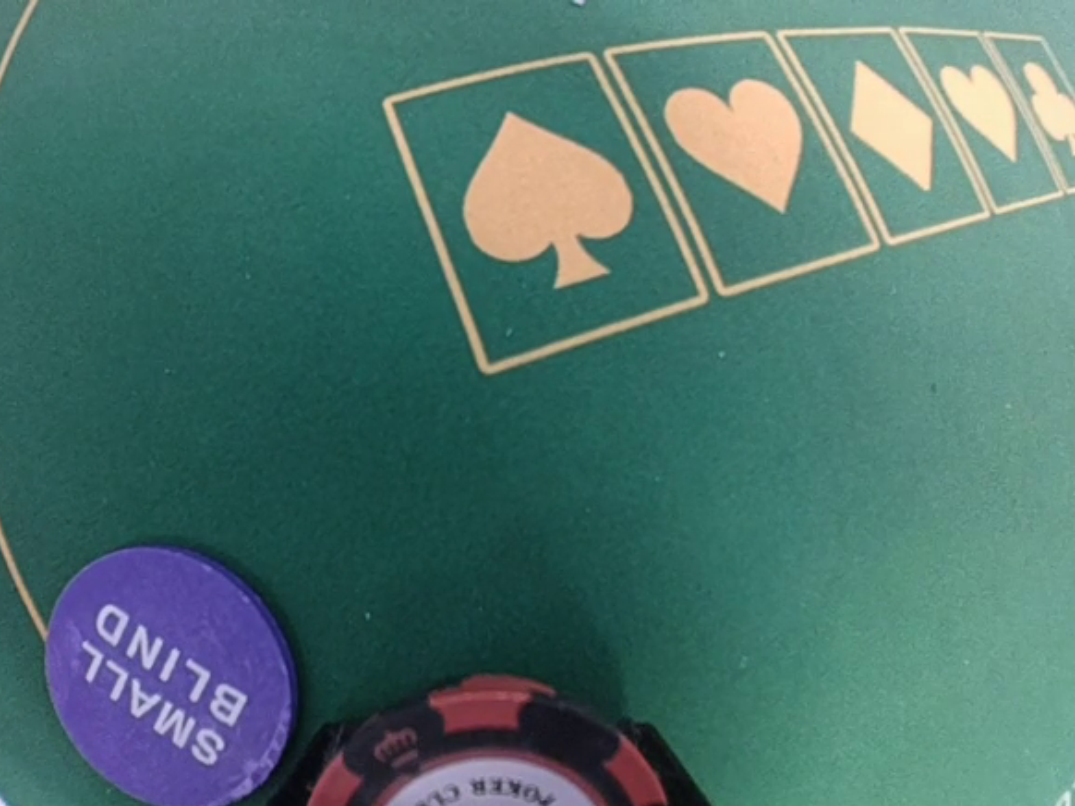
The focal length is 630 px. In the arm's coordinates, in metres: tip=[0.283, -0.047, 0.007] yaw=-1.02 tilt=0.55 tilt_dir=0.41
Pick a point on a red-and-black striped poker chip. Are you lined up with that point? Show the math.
Red-and-black striped poker chip: at (490, 786)
Going straight down, the gripper lands at: (485, 754)
Error right in the picture ~ -0.003 m
Error up in the picture ~ 0.010 m, ignoring height (the point only appears below the landing spot because of the viewpoint)
Picture right, in the arm's axes = (cos(yaw), sin(yaw)) = (cos(-1.02), sin(-1.02)) = (0.523, -0.852)
Picture up, in the arm's axes = (-sin(yaw), cos(yaw)) = (0.852, 0.523)
Move = error right * picture right + error up * picture up = -0.003 * (0.523, -0.852) + 0.010 * (0.852, 0.523) = (0.007, 0.008) m
Goal = tip + move = (0.283, -0.047) + (0.007, 0.008) = (0.290, -0.039) m
Distance to move = sqrt(0.007**2 + 0.008**2) = 0.011 m
Lined up (within 0.02 m)? 0.011 < 0.02, so yes
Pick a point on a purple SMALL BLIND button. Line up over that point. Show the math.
Purple SMALL BLIND button: at (169, 675)
Going straight down, the gripper lands at: (485, 754)
Error right in the picture ~ -0.052 m
Error up in the picture ~ 0.012 m
Picture right, in the arm's axes = (cos(yaw), sin(yaw)) = (cos(-1.02), sin(-1.02)) = (0.523, -0.852)
Picture up, in the arm's axes = (-sin(yaw), cos(yaw)) = (0.852, 0.523)
Move = error right * picture right + error up * picture up = -0.052 * (0.523, -0.852) + 0.012 * (0.852, 0.523) = (-0.017, 0.051) m
Goal = tip + move = (0.283, -0.047) + (-0.017, 0.051) = (0.266, 0.004) m
Distance to move = sqrt((-0.017)**2 + 0.051**2) = 0.054 m
Already lined up (within 0.02 m)? 0.054 >= 0.02, so no
